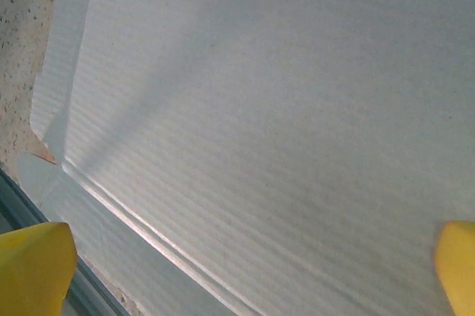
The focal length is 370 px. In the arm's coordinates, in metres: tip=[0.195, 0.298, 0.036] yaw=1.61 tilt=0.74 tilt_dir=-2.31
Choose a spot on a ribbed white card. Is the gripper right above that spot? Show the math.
Ribbed white card: pixel (306, 91)
Where the gripper would land: (304, 215)
Offset right in the image ~ 0.002 m
Offset up in the image ~ 0.039 m
Image right, in the arm's axes = (cos(yaw), sin(yaw)) = (cos(1.61), sin(1.61)) = (-0.039, 0.999)
Image up, in the arm's axes = (-sin(yaw), cos(yaw)) = (-0.999, -0.039)
Move = offset right * image right + offset up * image up = 0.002 * (-0.039, 0.999) + 0.039 * (-0.999, -0.039) = (-0.039, 0.000) m
Goal = tip + move = (0.195, 0.298) + (-0.039, 0.000) = (0.156, 0.298) m
Distance to move = sqrt((-0.039)**2 + 0.000**2) = 0.039 m
Lined up (within 0.02 m)? 0.039 >= 0.02, so no
